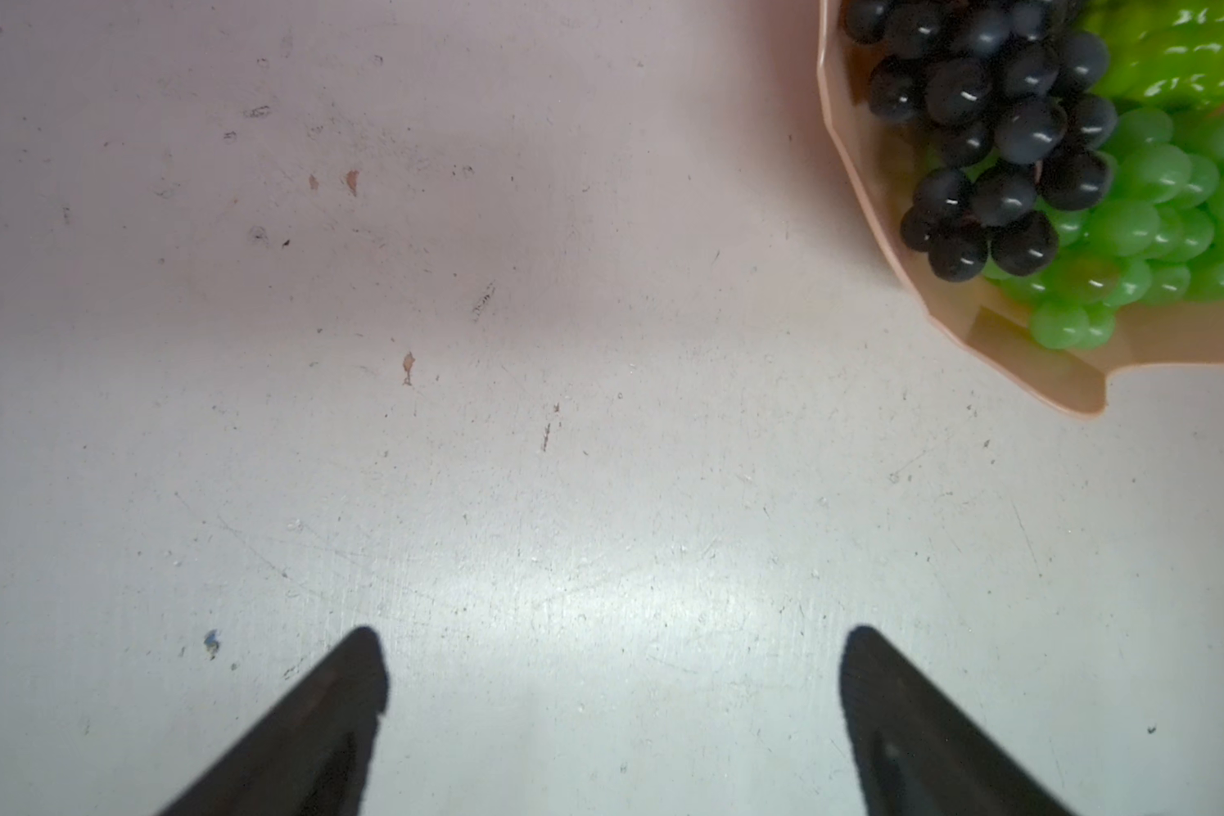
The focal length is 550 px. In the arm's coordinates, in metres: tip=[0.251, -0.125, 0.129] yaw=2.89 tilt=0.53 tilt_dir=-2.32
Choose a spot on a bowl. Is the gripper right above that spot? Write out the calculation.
Bowl: at (1013, 369)
Going straight down, the gripper lands at: (519, 493)
Gap right in the picture ≈ 0.165 m
Gap up in the picture ≈ 0.045 m
Picture right, in the arm's axes = (cos(yaw), sin(yaw)) = (cos(2.89), sin(2.89)) = (-0.969, 0.249)
Picture up, in the arm's axes = (-sin(yaw), cos(yaw)) = (-0.249, -0.969)
Move = gap right * picture right + gap up * picture up = 0.165 * (-0.969, 0.249) + 0.045 * (-0.249, -0.969) = (-0.171, -0.003) m
Target = tip + move = (0.251, -0.125) + (-0.171, -0.003) = (0.080, -0.128) m
Length of the move = sqrt((-0.171)^2 + (-0.003)^2) = 0.171 m
Lined up (within 0.02 m)? 0.171 >= 0.02, so no
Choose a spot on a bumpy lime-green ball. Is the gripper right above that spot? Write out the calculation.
Bumpy lime-green ball: at (1190, 29)
Going straight down, the gripper lands at: (519, 493)
Gap right in the picture ≈ 0.225 m
Gap up in the picture ≈ 0.156 m
Picture right, in the arm's axes = (cos(yaw), sin(yaw)) = (cos(2.89), sin(2.89)) = (-0.969, 0.249)
Picture up, in the arm's axes = (-sin(yaw), cos(yaw)) = (-0.249, -0.969)
Move = gap right * picture right + gap up * picture up = 0.225 * (-0.969, 0.249) + 0.156 * (-0.249, -0.969) = (-0.257, -0.095) m
Target = tip + move = (0.251, -0.125) + (-0.257, -0.095) = (-0.006, -0.220) m
Length of the move = sqrt((-0.257)^2 + (-0.095)^2) = 0.274 m
Lined up (within 0.02 m)? 0.274 >= 0.02, so no
